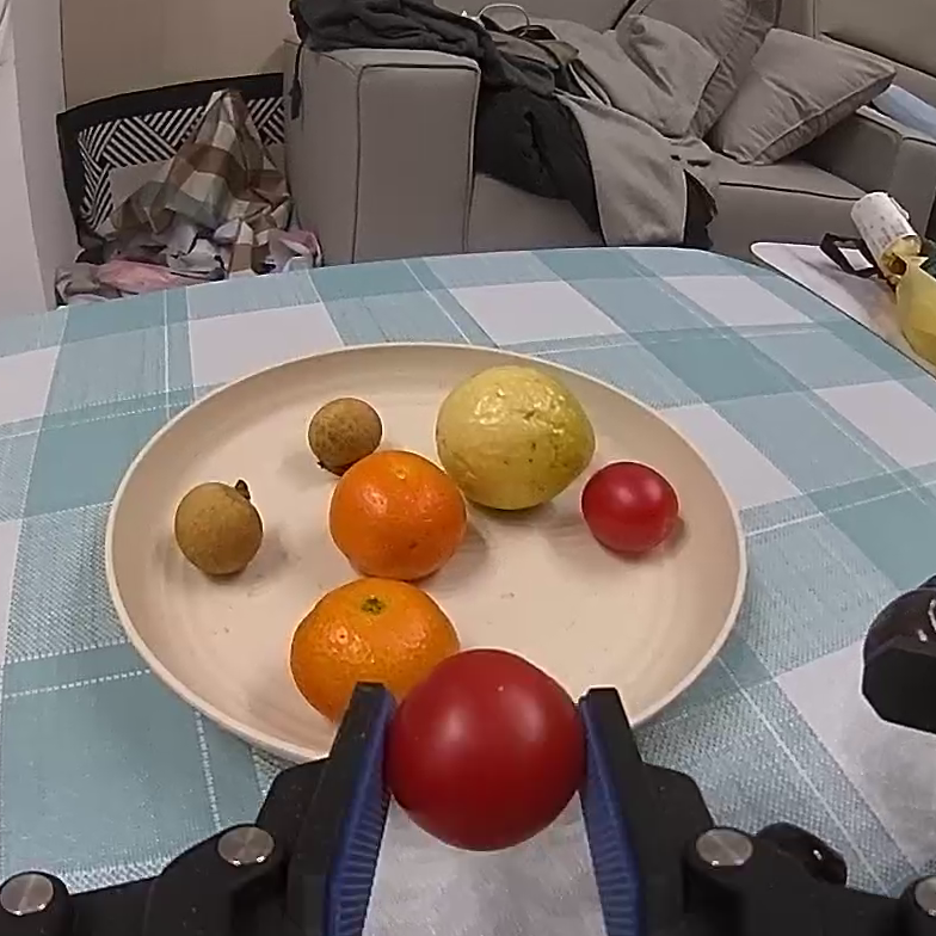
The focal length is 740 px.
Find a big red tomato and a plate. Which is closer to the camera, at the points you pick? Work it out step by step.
Big red tomato: pixel (488, 739), depth ≈ 11.0 cm
Plate: pixel (528, 583), depth ≈ 27.4 cm
Compare the depths: 11.0 < 27.4
Closer: big red tomato
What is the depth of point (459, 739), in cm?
11.1
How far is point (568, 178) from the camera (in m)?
1.419
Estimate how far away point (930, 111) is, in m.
1.892
